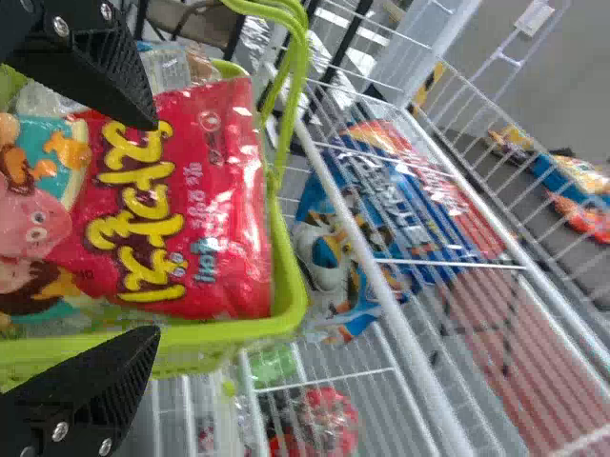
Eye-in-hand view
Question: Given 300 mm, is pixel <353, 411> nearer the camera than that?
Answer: no

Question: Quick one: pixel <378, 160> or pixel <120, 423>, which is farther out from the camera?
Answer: pixel <378, 160>

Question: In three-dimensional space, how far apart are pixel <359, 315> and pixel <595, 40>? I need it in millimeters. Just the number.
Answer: 1577

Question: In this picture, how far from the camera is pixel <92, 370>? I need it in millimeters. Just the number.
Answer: 114

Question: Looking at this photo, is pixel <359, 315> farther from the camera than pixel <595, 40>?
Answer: no

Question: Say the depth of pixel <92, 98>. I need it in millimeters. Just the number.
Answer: 127

